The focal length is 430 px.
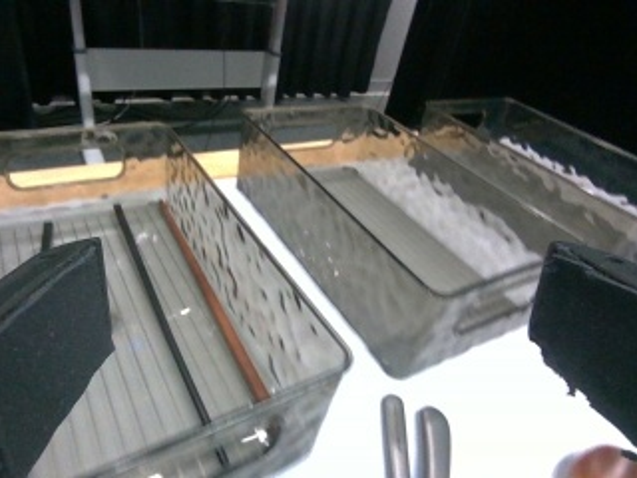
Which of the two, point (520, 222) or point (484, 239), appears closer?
point (520, 222)

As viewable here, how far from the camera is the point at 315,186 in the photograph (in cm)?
31.1

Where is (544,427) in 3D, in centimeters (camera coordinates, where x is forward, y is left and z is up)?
(27.9, -13.9, -11.6)

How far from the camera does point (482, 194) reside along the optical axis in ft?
1.24

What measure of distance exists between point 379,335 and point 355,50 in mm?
2496

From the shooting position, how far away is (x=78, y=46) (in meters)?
1.35

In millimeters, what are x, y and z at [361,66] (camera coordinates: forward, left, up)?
(2593, -247, 1021)

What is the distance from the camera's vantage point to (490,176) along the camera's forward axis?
0.47m

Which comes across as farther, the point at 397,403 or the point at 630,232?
the point at 630,232

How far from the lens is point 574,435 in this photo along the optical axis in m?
0.28

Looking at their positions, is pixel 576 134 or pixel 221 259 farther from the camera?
pixel 576 134

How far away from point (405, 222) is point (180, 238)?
0.719ft

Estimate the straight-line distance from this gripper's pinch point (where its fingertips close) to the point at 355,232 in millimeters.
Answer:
171

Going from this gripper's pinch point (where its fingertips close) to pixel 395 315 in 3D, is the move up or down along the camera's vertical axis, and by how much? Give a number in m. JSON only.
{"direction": "down", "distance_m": 0.039}

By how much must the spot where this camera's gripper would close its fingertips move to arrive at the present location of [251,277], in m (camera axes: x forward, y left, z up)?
(0.143, 0.039, -0.016)

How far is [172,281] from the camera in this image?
12.04 inches

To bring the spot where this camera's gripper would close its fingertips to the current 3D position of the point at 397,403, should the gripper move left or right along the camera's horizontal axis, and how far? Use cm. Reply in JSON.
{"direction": "right", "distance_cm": 4.7}

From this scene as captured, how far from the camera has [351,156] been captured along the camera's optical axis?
0.50 m

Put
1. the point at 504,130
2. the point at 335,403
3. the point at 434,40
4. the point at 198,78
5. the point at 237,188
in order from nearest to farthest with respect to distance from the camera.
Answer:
1. the point at 335,403
2. the point at 237,188
3. the point at 504,130
4. the point at 434,40
5. the point at 198,78

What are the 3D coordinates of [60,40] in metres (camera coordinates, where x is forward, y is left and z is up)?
(1.763, 1.114, 0.858)

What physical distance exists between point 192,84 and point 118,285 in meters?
1.57

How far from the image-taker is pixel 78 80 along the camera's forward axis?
1.42 m

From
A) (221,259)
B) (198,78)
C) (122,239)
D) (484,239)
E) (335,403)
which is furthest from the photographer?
(198,78)

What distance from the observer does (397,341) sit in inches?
10.62

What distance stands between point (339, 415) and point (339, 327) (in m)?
0.07

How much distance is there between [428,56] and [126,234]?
1.42 metres

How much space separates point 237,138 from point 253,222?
164.7 centimetres
